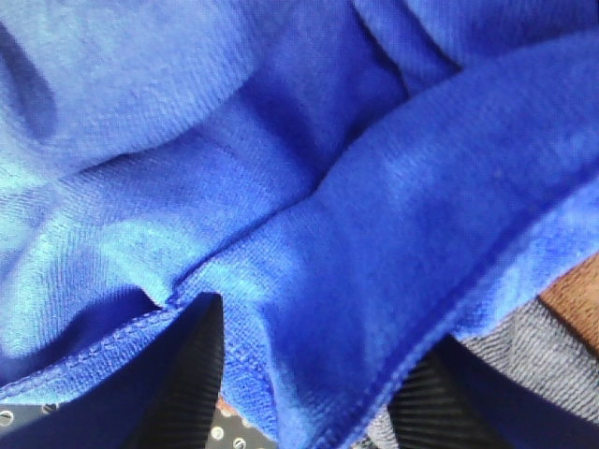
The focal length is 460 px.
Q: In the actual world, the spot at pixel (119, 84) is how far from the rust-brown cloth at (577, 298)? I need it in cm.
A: Straight line: 14.6 cm.
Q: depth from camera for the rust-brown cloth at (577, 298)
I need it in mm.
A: Around 144 mm.
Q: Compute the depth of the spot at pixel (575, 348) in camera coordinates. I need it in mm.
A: Somewhere near 144 mm.
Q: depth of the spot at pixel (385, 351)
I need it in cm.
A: 9.2 cm, roughly.
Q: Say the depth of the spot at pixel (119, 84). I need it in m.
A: Close to 0.114 m.
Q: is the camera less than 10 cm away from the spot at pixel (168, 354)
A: Yes.
